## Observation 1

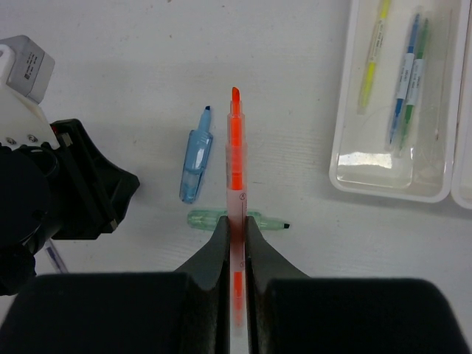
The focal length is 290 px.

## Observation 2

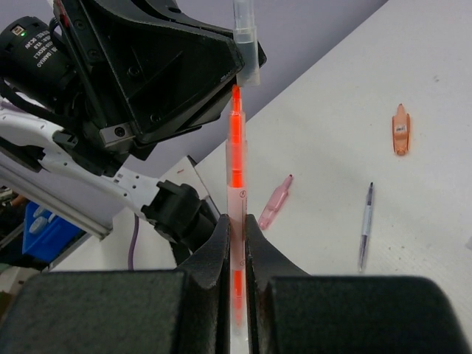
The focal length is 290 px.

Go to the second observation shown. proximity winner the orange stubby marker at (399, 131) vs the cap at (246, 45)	cap
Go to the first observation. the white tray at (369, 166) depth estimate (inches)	12
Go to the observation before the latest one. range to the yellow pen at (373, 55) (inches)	12
